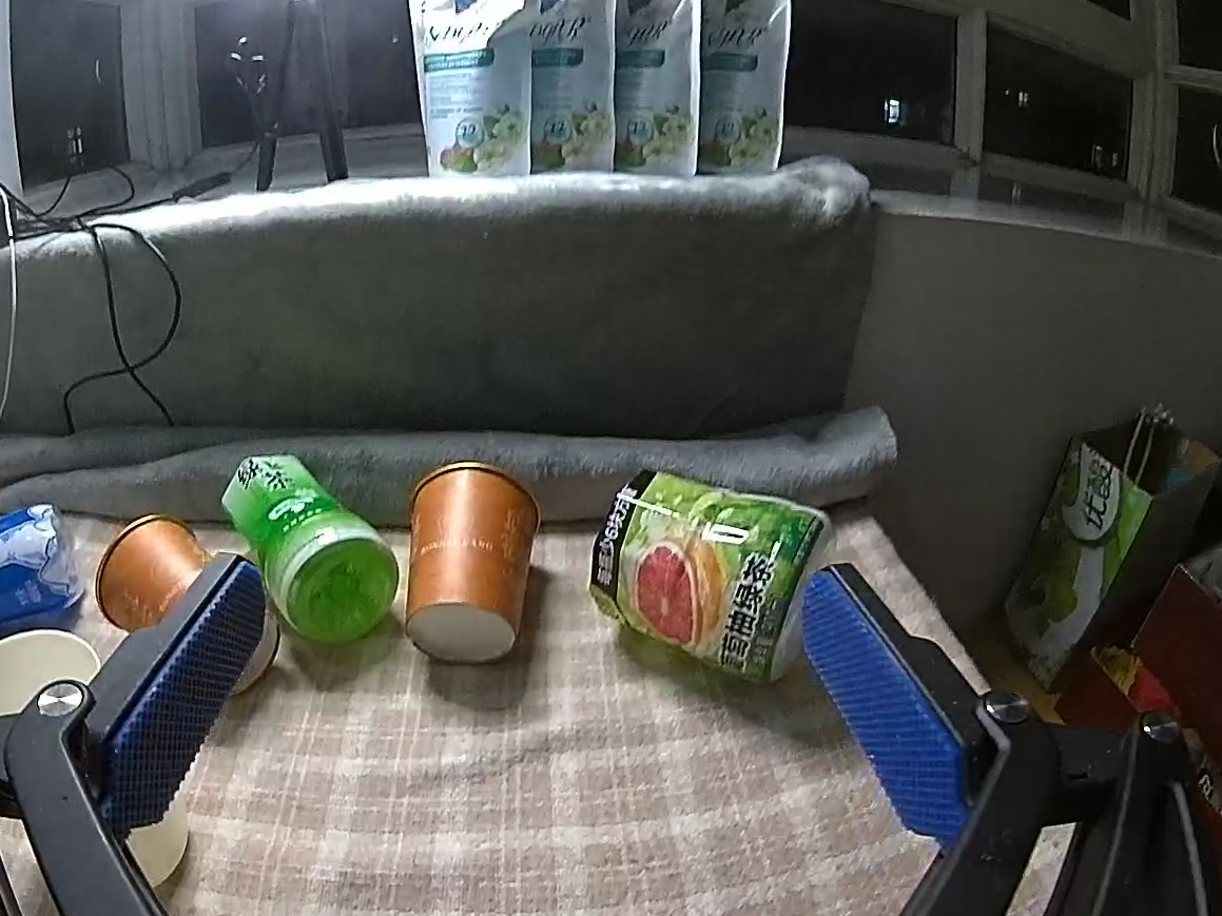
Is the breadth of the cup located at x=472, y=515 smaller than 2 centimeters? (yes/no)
no
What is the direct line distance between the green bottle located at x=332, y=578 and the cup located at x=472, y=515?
about 7.5 centimeters
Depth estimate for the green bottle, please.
about 29.1 centimeters
